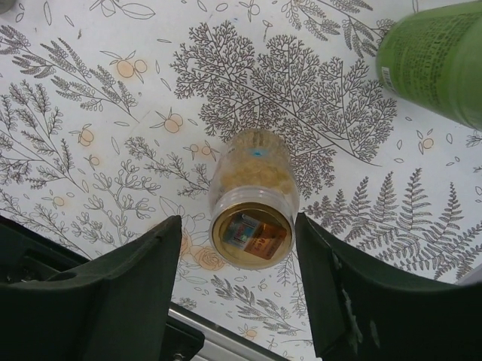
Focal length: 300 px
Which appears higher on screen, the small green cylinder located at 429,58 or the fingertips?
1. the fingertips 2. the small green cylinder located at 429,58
2. the small green cylinder located at 429,58
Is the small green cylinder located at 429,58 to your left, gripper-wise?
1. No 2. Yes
1. No
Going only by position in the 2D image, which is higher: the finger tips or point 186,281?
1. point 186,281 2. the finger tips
2. the finger tips
